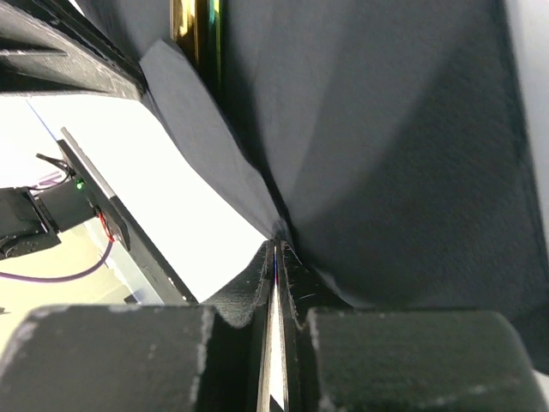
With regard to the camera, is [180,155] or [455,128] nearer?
[455,128]

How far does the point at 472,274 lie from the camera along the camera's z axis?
0.273 feet

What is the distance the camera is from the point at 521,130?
6.2 cm

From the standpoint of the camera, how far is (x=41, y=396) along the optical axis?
0.030m

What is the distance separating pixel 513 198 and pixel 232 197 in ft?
0.376

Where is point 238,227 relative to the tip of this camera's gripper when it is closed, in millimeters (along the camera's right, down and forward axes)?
(-20, -6, 31)

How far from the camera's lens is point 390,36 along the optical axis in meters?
0.071

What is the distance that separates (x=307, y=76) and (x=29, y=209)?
0.471 m

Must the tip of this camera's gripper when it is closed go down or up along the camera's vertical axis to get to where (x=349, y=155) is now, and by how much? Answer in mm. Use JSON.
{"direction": "up", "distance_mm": 32}

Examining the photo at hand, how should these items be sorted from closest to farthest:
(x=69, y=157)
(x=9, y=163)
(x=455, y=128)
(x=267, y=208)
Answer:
(x=455, y=128), (x=267, y=208), (x=69, y=157), (x=9, y=163)

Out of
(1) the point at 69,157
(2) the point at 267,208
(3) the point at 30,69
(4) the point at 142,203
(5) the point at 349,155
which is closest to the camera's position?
(5) the point at 349,155

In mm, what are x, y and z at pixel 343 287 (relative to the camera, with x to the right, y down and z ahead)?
(25, 30, 127)

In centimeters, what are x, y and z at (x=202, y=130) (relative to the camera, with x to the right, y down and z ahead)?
(-3.3, -3.4, 14.6)

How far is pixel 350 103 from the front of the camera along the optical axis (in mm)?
87

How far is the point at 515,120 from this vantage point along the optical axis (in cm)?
6.2

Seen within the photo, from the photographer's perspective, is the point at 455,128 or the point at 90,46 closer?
the point at 455,128

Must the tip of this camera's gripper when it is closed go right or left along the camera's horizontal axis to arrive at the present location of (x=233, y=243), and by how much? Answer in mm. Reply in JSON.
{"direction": "left", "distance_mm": 25}

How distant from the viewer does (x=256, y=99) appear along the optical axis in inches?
4.57

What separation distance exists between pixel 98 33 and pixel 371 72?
14.9 centimetres

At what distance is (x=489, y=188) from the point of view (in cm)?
7.1

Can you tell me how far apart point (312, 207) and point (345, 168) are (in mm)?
25

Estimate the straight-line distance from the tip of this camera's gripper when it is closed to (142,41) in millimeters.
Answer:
117

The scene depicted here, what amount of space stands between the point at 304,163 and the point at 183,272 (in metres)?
0.254

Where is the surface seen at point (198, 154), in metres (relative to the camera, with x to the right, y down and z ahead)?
(-0.038, -0.026, 0.162)

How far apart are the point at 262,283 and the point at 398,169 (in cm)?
4.8

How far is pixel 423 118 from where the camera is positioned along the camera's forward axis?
0.074 meters

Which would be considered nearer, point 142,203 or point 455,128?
point 455,128
